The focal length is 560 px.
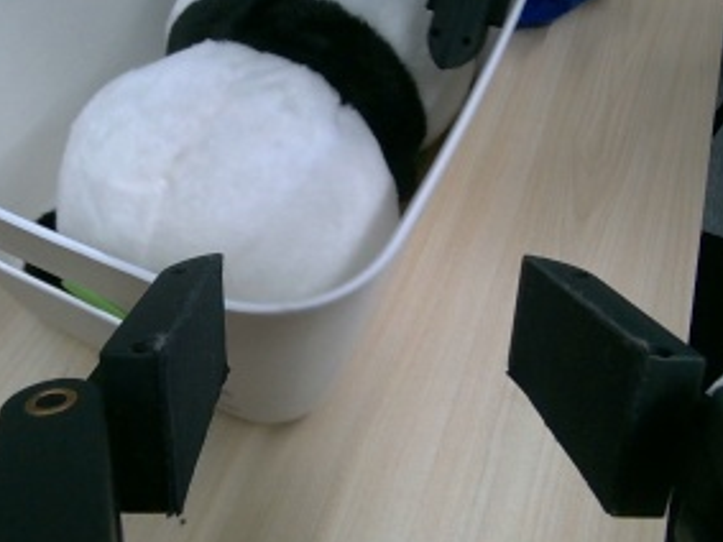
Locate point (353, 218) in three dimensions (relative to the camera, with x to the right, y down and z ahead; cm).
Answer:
(-0.3, -1.8, 19.1)

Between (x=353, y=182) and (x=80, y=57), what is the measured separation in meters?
0.176

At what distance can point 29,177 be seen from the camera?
10.63 inches

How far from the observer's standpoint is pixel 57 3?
0.244 meters

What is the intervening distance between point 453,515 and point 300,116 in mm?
183

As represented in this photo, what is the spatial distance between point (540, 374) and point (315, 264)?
0.330 feet

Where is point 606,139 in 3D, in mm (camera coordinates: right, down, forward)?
(158, -85, 368)

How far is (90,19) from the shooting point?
26.4 cm

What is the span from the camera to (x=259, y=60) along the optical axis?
0.197 metres

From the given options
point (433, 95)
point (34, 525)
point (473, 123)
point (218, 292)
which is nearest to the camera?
point (34, 525)

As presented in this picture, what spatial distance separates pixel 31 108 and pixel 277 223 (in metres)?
0.166

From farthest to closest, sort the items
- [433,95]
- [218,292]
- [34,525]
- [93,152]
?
[433,95] > [93,152] > [218,292] > [34,525]

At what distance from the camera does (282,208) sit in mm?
179

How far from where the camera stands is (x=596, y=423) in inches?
3.25

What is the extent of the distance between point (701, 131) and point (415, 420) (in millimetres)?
283

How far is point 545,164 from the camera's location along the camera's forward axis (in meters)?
0.351

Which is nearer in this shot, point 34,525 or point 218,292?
point 34,525

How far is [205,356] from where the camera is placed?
3.46 inches

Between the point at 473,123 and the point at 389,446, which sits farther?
the point at 473,123

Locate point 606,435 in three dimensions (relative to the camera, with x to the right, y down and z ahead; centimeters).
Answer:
(3.4, 2.3, 8.0)

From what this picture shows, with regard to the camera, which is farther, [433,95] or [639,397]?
[433,95]

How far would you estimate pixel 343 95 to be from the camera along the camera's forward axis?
0.204 metres
